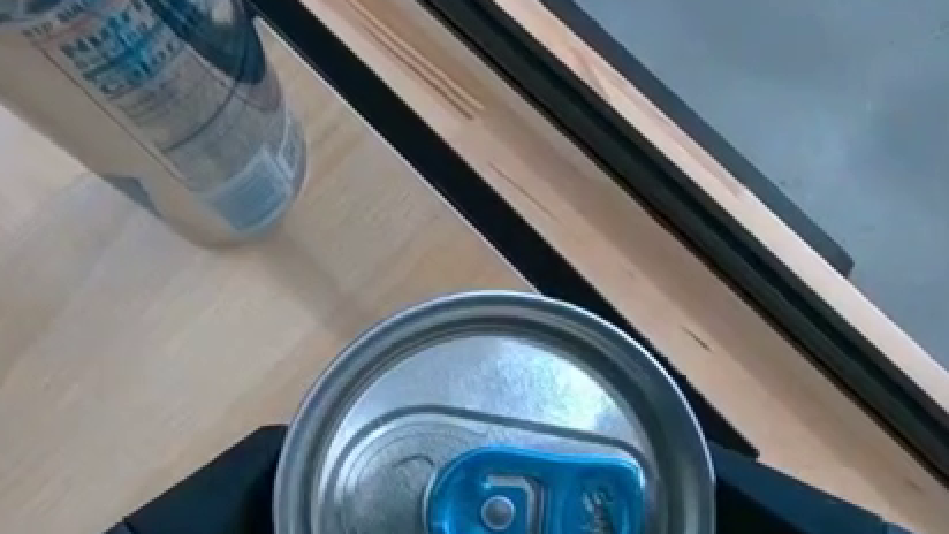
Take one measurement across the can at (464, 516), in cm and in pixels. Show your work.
True size ~ 5.1 cm
Edge pixels: (275, 516), (712, 516)
Size in pixels = 712 - 275 = 437 px
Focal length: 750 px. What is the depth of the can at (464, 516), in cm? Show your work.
Distance from the camera = focal length * true size / size in pixels = 750 * 5.1 / 437 = 8.8 cm
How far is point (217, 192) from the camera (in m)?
0.190
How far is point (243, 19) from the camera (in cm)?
16.1
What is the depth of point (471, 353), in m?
0.091
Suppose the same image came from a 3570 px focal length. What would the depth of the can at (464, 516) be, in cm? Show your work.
Distance from the camera = focal length * true size / size in pixels = 3570 * 5.1 / 437 = 41.7 cm
